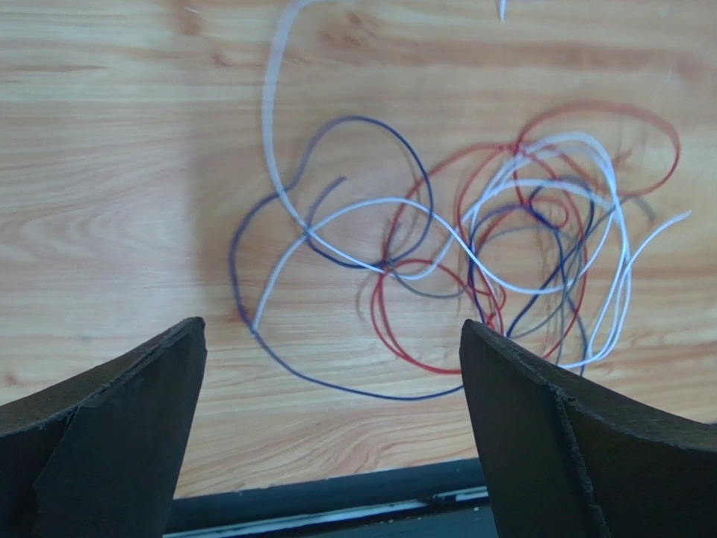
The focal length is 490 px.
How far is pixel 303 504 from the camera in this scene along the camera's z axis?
31.8 cm

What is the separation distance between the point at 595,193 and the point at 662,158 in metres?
0.055

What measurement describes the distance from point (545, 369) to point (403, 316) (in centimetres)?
20.4

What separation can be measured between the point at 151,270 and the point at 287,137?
10.6cm

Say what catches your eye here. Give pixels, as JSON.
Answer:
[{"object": "cables", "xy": [479, 258]}]

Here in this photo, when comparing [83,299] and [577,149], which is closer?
[83,299]

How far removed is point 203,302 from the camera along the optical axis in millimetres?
275

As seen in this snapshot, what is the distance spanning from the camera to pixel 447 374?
32.4 cm

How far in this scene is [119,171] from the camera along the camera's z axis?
9.89 inches

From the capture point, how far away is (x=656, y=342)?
36.4 centimetres

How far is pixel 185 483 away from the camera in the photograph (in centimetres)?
29.1

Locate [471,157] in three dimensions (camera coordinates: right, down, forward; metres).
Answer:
(0.069, -0.068, 0.301)

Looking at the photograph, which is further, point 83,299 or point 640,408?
point 83,299

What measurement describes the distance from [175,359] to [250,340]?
0.551 feet

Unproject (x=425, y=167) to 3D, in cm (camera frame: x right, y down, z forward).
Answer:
(4.0, -6.1, 29.5)

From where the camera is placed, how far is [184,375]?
0.127m

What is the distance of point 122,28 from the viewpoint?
24.0 centimetres

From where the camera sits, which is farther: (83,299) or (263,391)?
(263,391)
